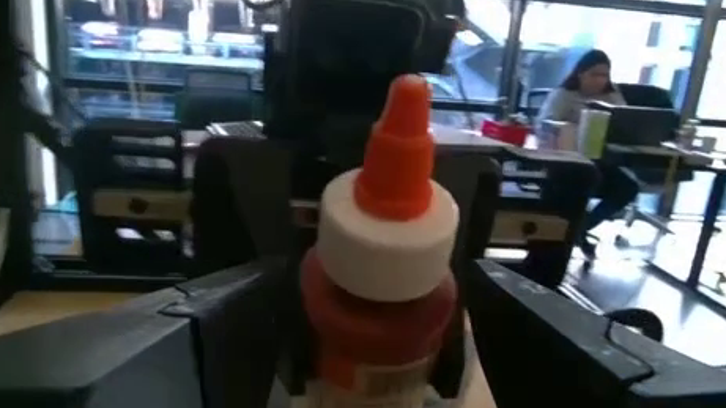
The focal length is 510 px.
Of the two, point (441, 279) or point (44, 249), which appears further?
point (44, 249)

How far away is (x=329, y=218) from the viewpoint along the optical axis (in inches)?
3.89

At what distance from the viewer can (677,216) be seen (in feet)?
11.89

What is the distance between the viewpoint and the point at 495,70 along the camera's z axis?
338.2 centimetres

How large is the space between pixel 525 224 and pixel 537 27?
11.477 feet

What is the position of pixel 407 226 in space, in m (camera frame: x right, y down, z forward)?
(0.008, 0.004, 0.096)

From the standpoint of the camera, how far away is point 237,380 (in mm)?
72

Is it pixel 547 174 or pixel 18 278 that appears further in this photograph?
pixel 18 278

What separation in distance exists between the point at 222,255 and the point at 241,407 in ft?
0.33

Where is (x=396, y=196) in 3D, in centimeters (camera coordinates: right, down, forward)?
(0.6, -0.2, 9.5)

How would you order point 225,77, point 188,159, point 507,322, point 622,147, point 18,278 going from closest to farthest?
point 507,322, point 188,159, point 18,278, point 622,147, point 225,77

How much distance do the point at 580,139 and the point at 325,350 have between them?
97.40 inches

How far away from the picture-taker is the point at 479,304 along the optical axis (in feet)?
0.33

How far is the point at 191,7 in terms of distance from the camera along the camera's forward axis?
3.12 metres

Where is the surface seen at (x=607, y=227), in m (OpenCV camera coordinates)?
(1.726, 0.165, 3.726)

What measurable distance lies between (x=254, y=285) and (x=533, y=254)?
0.15m

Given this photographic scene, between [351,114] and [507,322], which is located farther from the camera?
[351,114]

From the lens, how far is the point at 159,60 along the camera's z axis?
3177 mm

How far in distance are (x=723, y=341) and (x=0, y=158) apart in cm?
294.6

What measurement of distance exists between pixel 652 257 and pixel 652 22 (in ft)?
5.01

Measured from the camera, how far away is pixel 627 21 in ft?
11.08

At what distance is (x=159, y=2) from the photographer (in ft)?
10.16

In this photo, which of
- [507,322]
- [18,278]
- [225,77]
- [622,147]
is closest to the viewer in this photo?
[507,322]
